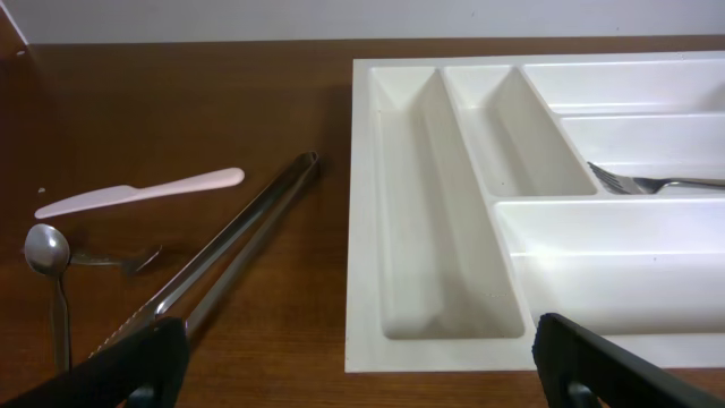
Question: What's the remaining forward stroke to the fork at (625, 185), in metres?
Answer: 0.229 m.

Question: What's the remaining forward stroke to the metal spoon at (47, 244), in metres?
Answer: 0.155 m.

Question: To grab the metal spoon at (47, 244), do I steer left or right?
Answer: Left.

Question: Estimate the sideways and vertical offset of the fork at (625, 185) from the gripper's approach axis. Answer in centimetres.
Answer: Right: 23.4 cm, down: 5.5 cm.

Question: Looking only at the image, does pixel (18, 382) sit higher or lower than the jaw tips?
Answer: Lower.

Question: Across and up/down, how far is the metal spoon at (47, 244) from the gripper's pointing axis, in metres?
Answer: Left: 0.232 m, down: 0.071 m.

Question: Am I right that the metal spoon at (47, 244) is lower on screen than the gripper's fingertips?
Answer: No.

